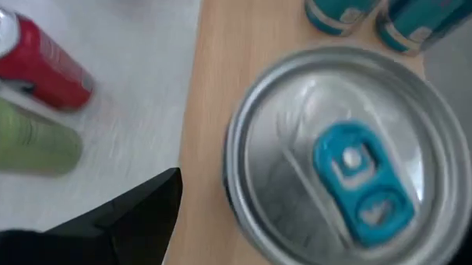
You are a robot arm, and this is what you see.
1. If the image were flipped top to bottom before planning, on which side, left or right, would the green can at 37,144 appear?
left
2. Would sliding the blue can at 335,15 a little rightward in the image bring it nearer to the dark red can at 37,69?
no
3. Shifting my gaze from the dark red can at 37,69 to the blue can at 335,15 in this shot, do my eyes move left or right?
right
4. With a dark bar growing down from the image's top, would the blue can at 335,15 stay uncovered longer than the dark red can at 37,69?
no
